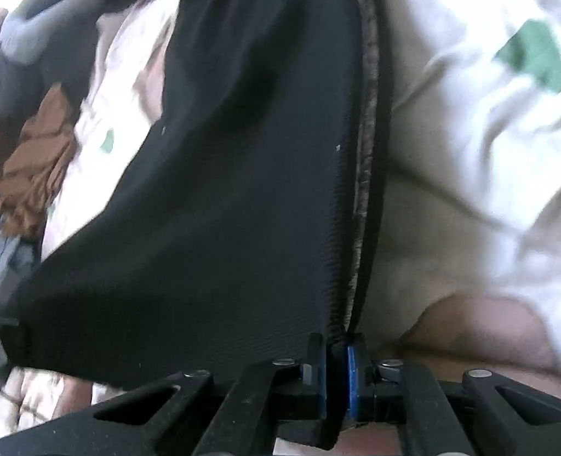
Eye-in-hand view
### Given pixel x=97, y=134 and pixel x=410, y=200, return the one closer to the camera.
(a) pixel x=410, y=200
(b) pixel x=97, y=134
a

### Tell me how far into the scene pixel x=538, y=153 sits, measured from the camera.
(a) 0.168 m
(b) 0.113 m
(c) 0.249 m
a

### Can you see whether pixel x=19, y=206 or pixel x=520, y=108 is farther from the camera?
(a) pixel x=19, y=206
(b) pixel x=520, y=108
a

